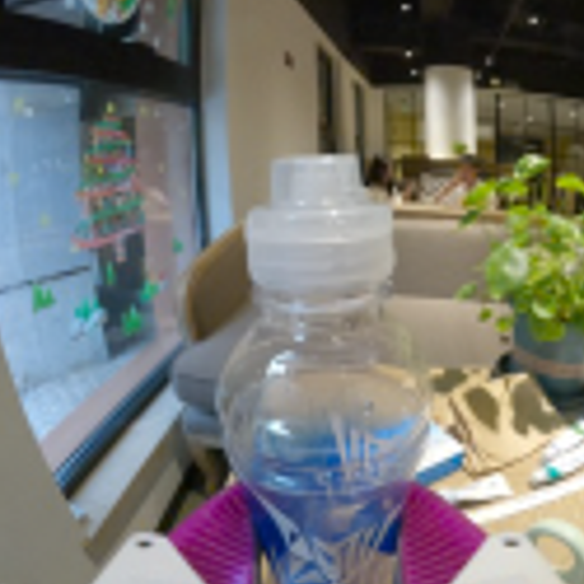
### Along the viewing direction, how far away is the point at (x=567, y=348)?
399 millimeters.

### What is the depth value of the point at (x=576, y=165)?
4931 millimeters, roughly.

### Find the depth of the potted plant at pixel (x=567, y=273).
Maybe 365 millimeters.

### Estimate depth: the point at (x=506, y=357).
That's 511 millimeters.

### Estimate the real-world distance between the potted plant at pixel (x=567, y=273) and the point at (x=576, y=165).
About 6409 millimeters apart.

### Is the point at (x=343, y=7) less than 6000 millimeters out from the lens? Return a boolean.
True

